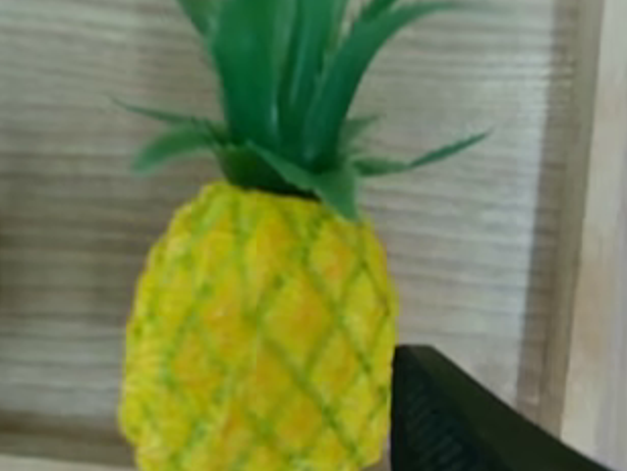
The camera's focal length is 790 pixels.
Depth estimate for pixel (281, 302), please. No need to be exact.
Roughly 15 centimeters.
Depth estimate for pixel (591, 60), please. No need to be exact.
Roughly 19 centimeters.
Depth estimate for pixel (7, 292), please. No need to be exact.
Roughly 20 centimeters.
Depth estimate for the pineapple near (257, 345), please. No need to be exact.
Roughly 14 centimeters.
